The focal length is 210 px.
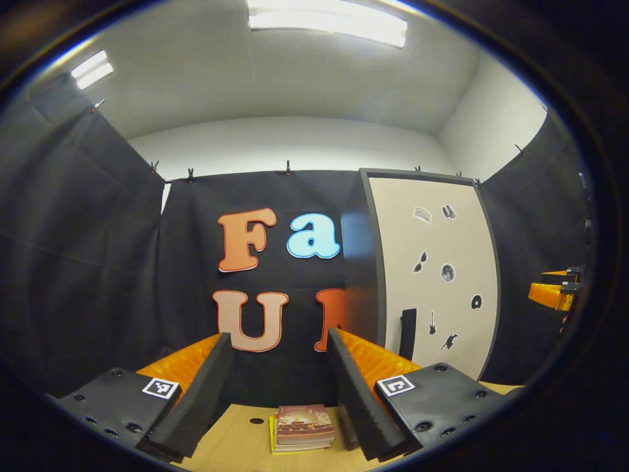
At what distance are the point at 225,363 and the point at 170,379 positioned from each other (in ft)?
0.16

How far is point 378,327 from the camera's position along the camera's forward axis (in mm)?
361

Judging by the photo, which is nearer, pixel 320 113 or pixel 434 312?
pixel 434 312

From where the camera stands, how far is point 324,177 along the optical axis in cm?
102.9

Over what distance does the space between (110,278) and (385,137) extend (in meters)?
2.53

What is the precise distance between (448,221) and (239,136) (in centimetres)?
213.7

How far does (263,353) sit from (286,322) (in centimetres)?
18.6

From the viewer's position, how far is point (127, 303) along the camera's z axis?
1.669 feet

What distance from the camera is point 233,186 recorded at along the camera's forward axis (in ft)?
3.22

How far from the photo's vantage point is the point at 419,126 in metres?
2.00

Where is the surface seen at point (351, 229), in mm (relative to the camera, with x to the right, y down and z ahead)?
(112, -21, 623)

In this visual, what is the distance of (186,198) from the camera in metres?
0.91

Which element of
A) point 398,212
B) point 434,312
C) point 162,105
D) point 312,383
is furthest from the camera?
point 162,105

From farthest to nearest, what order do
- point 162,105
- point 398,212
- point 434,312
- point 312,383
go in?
point 162,105, point 312,383, point 398,212, point 434,312

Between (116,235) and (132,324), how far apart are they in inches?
15.80

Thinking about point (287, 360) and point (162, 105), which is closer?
point (287, 360)

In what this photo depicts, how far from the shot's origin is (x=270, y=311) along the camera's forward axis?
76.3cm

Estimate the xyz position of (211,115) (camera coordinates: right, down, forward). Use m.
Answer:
(-1.111, -1.601, 1.819)

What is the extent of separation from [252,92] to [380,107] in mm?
1362

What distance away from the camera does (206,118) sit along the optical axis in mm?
1853

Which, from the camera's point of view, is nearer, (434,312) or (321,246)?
(434,312)

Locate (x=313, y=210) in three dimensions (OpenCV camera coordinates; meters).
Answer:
(-0.003, -0.130, 0.943)

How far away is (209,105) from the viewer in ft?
5.38
